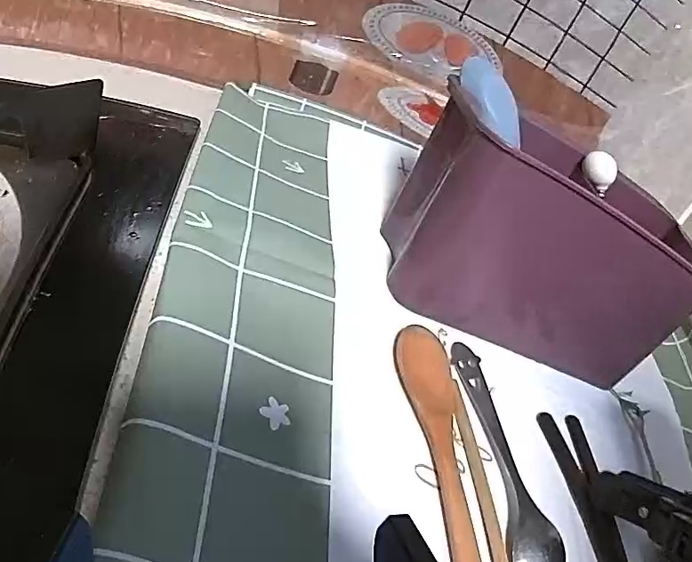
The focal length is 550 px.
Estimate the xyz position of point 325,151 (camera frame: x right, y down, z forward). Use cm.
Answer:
(-1.2, -9.3, 38.7)

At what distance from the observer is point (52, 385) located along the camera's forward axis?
0.17 metres

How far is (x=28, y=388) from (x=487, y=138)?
21.2cm

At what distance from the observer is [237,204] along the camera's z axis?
28.8 cm

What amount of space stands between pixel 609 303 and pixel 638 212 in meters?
0.09

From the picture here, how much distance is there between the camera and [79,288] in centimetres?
20.5

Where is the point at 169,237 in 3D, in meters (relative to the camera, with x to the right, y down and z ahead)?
(-0.082, -0.022, 0.248)

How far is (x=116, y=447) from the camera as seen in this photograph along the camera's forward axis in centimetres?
16.5

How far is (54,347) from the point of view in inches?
7.14

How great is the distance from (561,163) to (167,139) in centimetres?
23.6

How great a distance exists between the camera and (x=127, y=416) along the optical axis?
0.573ft

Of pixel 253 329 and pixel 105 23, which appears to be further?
pixel 105 23

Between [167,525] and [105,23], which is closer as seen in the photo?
[167,525]

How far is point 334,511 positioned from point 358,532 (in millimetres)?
12

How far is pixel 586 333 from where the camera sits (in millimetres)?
301

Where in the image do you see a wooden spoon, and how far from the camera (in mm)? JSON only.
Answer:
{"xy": [434, 435], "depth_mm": 236}

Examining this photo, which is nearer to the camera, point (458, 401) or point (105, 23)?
point (458, 401)

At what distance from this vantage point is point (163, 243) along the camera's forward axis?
0.24 meters

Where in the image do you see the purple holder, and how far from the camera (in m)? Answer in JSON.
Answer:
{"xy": [541, 257], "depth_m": 0.265}

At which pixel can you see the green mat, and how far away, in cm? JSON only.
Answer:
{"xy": [229, 399], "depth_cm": 20.1}
